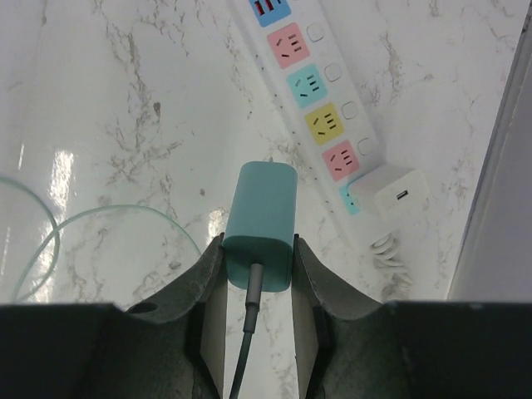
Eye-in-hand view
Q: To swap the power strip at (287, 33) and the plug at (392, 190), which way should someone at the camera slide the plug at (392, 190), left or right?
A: left
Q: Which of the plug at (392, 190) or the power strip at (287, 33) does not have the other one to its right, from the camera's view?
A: the plug
